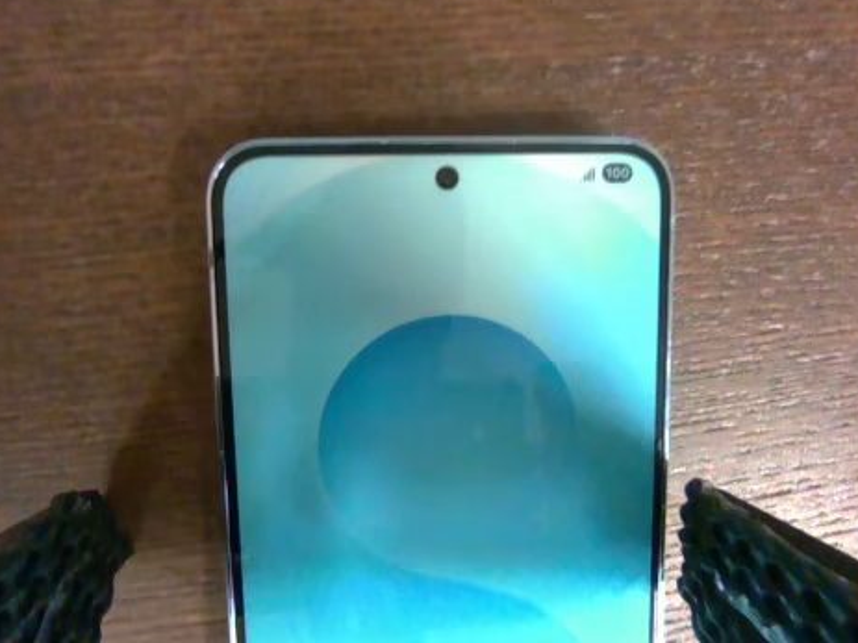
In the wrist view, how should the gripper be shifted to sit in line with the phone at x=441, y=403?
right 0.7 cm, up 1.9 cm
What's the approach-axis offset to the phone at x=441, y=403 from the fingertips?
0.5 cm
